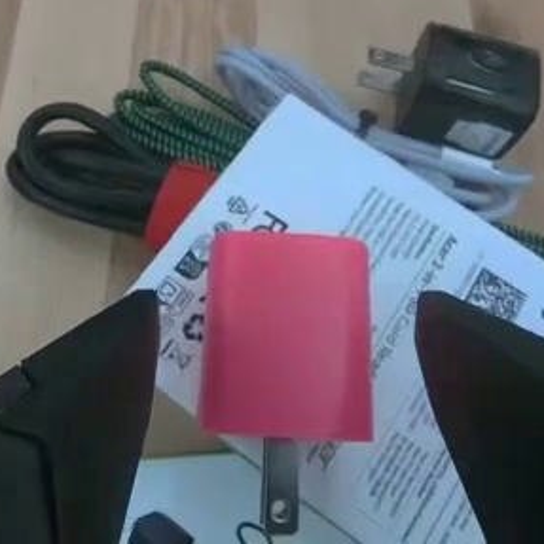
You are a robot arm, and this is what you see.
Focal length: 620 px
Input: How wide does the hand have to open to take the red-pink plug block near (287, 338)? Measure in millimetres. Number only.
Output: 31
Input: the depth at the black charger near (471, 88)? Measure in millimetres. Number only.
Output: 194
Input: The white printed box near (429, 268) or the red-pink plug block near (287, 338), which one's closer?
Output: red-pink plug block
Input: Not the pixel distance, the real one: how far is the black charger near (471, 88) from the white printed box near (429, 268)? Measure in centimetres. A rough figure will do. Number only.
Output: 7
